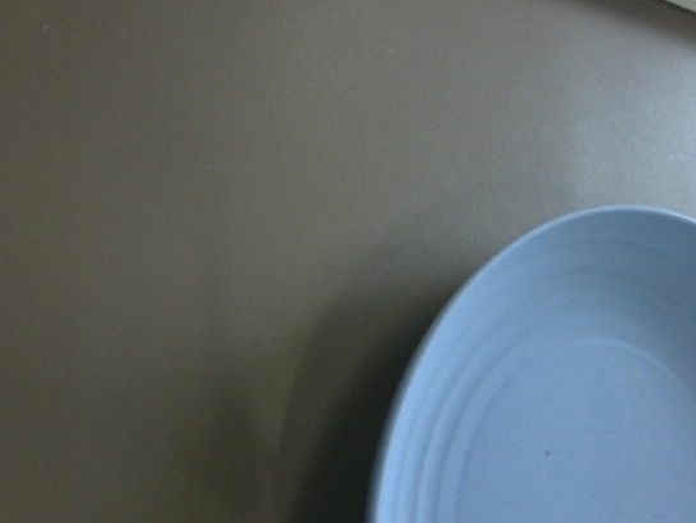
1. Checking: how far is pixel (617, 197) from my camera right now?
Approximately 252 millimeters
2. How much distance separates the camera from pixel (297, 181)?
Approximately 194 millimeters
3. camera to pixel (234, 276) distance pls
Approximately 180 millimeters
4. Pixel (617, 197) and pixel (234, 276): distance?
Approximately 165 millimeters
